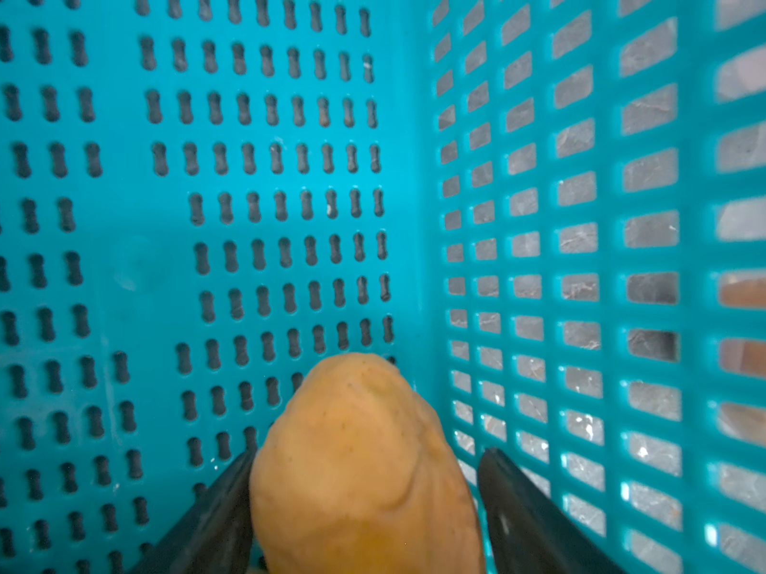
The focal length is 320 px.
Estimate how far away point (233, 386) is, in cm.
11.1
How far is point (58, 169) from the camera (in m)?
0.096
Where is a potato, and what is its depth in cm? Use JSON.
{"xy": [361, 497], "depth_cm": 6.8}
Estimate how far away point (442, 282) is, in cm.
11.9
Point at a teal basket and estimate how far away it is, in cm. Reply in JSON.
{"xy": [508, 194], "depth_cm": 9.0}
